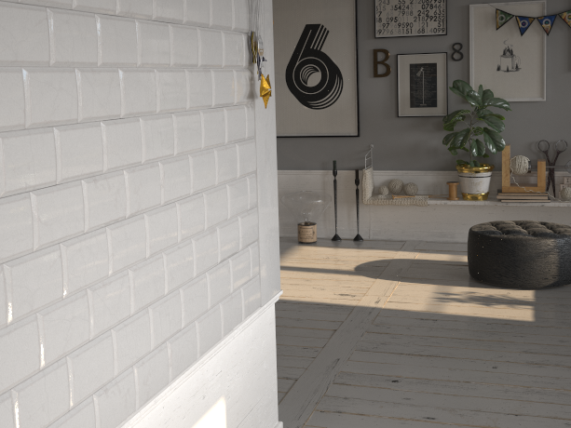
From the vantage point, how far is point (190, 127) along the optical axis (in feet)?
7.53

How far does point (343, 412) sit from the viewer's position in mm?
3511

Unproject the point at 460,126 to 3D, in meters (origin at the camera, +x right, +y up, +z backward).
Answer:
(1.44, 0.73, -6.81)

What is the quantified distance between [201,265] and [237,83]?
632 mm

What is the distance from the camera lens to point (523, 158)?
6.47 metres

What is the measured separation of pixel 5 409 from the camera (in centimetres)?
152

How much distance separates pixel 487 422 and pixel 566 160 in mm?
3753

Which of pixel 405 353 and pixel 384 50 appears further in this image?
pixel 384 50

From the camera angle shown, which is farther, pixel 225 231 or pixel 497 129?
pixel 497 129

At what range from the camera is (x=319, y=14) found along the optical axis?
6968 millimetres

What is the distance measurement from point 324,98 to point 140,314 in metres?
5.23

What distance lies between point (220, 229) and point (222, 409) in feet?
1.93

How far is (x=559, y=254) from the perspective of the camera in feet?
17.5

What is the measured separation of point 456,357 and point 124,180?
104 inches

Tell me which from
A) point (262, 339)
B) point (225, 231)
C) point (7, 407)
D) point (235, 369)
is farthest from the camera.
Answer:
point (262, 339)

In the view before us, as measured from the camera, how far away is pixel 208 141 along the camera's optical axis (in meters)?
2.42

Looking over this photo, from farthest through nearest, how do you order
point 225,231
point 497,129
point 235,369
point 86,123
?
point 497,129 > point 235,369 > point 225,231 > point 86,123

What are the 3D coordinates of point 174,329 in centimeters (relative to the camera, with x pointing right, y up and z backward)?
(-30, -31, -223)

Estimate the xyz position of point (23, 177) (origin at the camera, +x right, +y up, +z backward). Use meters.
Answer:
(-0.50, 0.07, -1.55)

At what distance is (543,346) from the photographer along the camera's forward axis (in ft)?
14.1

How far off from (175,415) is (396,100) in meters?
5.01

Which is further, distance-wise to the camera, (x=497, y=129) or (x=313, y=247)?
(x=313, y=247)

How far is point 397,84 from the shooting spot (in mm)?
6875
